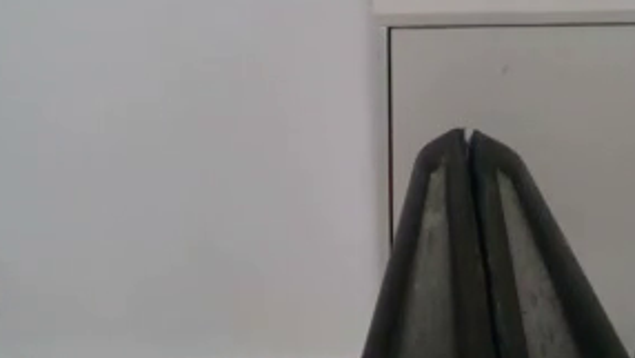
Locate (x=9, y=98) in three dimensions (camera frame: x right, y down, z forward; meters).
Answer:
(-0.380, -0.100, 0.967)

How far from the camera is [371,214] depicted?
41.24 inches

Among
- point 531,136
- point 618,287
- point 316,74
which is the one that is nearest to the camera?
point 531,136

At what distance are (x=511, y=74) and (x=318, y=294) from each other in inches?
26.08

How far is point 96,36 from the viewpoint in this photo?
35.81 inches

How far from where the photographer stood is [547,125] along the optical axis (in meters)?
0.582

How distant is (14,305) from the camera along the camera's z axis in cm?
118.6

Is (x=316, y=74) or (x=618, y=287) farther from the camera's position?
(x=316, y=74)

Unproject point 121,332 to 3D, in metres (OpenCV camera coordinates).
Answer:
(-0.309, 0.247, 1.211)

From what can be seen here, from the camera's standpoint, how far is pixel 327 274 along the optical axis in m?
1.122

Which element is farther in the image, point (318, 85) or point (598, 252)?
point (318, 85)

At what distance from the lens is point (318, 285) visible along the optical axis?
1.135 meters

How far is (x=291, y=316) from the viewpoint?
117.7 centimetres

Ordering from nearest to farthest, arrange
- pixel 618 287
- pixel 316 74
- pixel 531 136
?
pixel 531 136 → pixel 618 287 → pixel 316 74

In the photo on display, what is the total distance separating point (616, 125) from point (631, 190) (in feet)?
0.245

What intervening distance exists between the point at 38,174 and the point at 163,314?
297 millimetres

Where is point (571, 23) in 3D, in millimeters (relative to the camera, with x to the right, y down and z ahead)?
(193, -117, 529)

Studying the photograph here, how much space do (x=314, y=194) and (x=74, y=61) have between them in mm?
349

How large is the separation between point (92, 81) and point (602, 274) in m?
0.650

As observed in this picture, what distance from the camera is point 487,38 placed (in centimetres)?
53.8

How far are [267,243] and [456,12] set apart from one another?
0.627 metres

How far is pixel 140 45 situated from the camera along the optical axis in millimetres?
912
